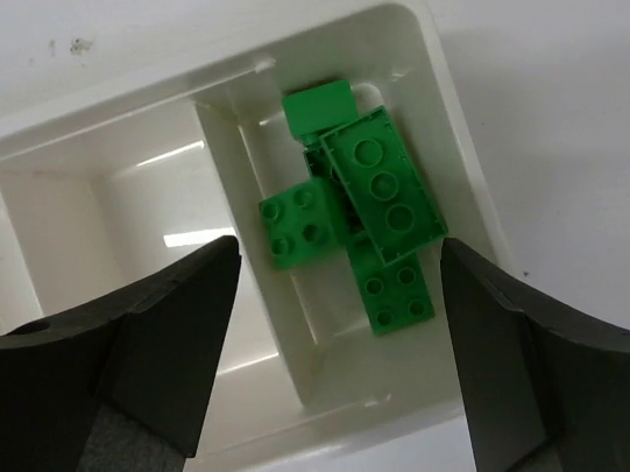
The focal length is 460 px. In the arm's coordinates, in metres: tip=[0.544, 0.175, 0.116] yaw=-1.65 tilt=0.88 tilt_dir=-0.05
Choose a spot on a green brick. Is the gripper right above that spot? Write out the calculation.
Green brick: at (386, 189)
Spot straight below the gripper: (349, 233)
Gap right in the image: about 0.016 m
Gap up in the image: about 0.020 m
Image right, in the arm's axes = (cos(yaw), sin(yaw)) = (cos(-1.65), sin(-1.65)) = (-0.079, -0.997)
Image up, in the arm's axes = (-sin(yaw), cos(yaw)) = (0.997, -0.079)
Move = gap right * image right + gap up * image up = 0.016 * (-0.079, -0.997) + 0.020 * (0.997, -0.079) = (0.019, -0.018) m
Target = tip + move = (0.544, 0.175) + (0.019, -0.018) = (0.563, 0.157) m
Length of the move = sqrt(0.019^2 + (-0.018)^2) = 0.026 m
Lined up (within 0.02 m)? 0.026 >= 0.02, so no
